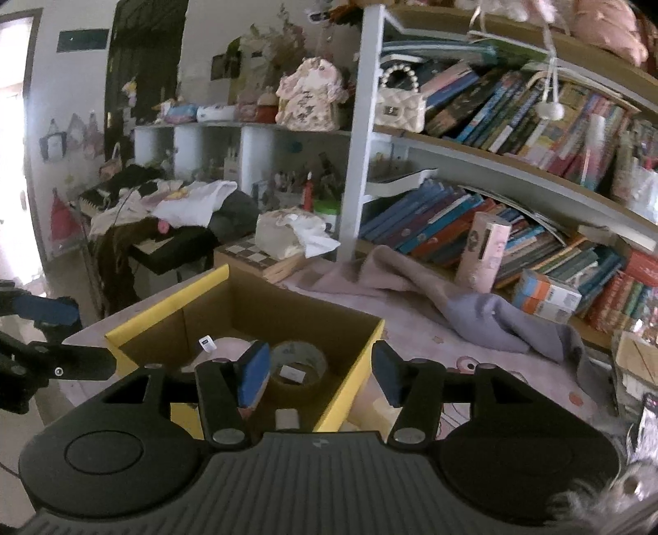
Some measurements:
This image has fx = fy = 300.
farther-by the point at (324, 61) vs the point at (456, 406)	195mm
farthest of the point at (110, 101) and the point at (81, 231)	The point at (110, 101)
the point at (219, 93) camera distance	1104mm
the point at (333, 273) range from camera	613mm
